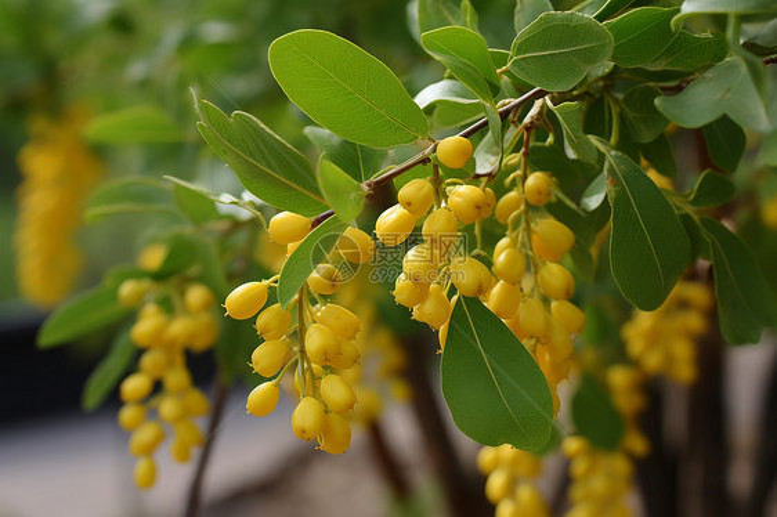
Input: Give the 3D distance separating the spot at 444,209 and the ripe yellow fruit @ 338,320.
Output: About 3.0 centimetres, straight-line.
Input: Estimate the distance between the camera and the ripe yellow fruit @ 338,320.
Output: I'd estimate 19.3 centimetres.
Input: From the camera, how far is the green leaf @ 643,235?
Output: Approximately 19.9 centimetres.
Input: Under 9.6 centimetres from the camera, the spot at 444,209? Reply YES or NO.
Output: NO
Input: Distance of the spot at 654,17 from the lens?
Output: Its depth is about 19.3 centimetres.
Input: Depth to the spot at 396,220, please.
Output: Roughly 18.7 centimetres from the viewpoint.
